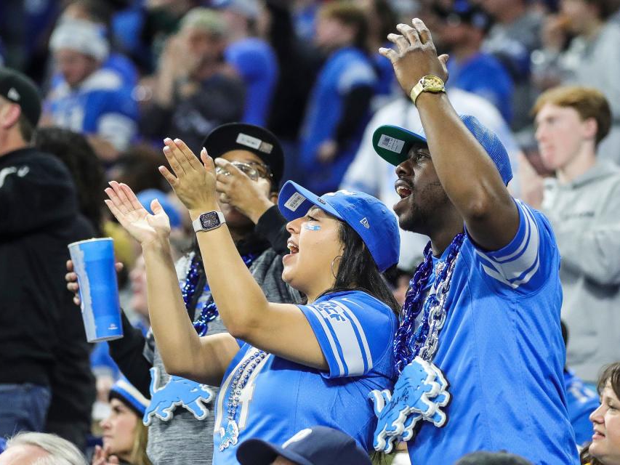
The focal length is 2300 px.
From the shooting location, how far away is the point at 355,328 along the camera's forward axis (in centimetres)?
728

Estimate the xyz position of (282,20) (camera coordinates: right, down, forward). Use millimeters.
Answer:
(-266, -2039, 22141)

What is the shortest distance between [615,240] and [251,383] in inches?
173

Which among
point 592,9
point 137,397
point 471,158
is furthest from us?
point 592,9

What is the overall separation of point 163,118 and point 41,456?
1218cm

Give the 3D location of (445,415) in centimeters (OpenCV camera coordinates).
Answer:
(41, 55, 687)

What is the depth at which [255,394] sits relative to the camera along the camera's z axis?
24.2ft

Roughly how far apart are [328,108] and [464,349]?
13347 millimetres

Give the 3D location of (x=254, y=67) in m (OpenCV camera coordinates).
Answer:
(-0.50, -1.48, 20.60)

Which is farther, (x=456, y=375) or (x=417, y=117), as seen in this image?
(x=417, y=117)

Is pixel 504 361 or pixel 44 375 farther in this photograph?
pixel 44 375

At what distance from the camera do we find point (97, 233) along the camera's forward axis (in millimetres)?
12964

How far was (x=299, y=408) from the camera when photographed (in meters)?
7.22

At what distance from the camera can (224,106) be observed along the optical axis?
18518mm

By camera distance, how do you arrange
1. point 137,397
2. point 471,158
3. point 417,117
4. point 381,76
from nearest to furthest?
1. point 471,158
2. point 137,397
3. point 417,117
4. point 381,76

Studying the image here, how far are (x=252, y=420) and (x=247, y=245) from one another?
1958 millimetres

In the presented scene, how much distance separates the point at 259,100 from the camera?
2060 centimetres

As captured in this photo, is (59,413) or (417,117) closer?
(59,413)

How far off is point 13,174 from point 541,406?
16.3 ft

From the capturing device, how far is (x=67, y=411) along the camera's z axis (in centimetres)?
1209

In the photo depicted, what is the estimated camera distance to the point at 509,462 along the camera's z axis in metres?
5.84

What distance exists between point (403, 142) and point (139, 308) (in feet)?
20.3

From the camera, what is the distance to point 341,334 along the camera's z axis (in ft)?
23.6
